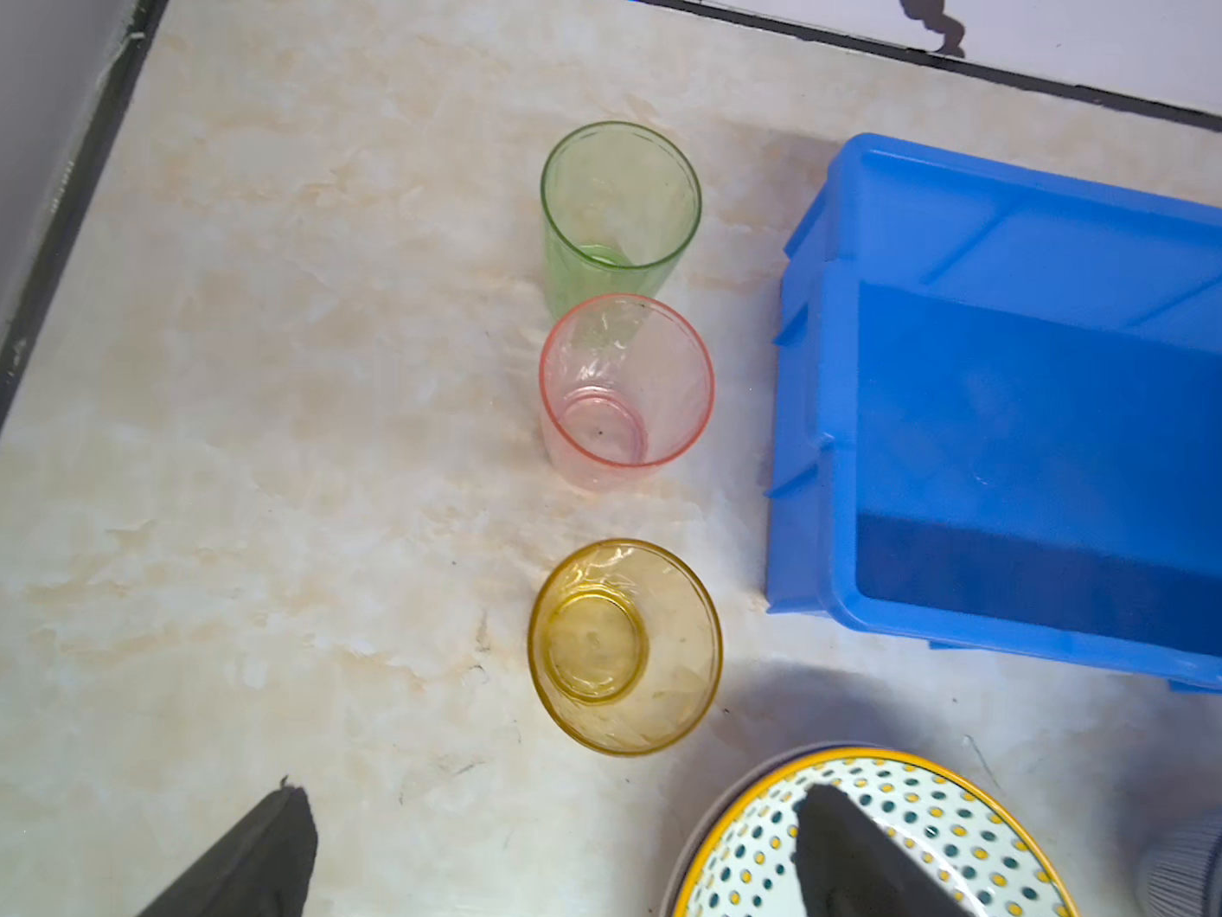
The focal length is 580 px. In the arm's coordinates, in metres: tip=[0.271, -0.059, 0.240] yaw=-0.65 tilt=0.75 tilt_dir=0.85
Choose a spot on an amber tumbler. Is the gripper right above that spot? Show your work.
Amber tumbler: at (625, 647)
Where the gripper would land: (512, 723)
Offset right in the picture ≈ 0.064 m
Offset up in the picture ≈ 0.038 m
Picture right, in the arm's axes = (cos(yaw), sin(yaw)) = (cos(-0.65), sin(-0.65)) = (0.796, -0.605)
Picture up, in the arm's axes = (-sin(yaw), cos(yaw)) = (0.605, 0.796)
Move = offset right × picture right + offset up × picture up = 0.064 × (0.796, -0.605) + 0.038 × (0.605, 0.796) = (0.074, -0.008) m
Goal = tip + move = (0.271, -0.059) + (0.074, -0.008) = (0.345, -0.067) m
Distance to move = √(0.074² + (-0.008)²) = 0.074 m
Lined up (within 0.02 m)? 0.074 ≥ 0.02, so no
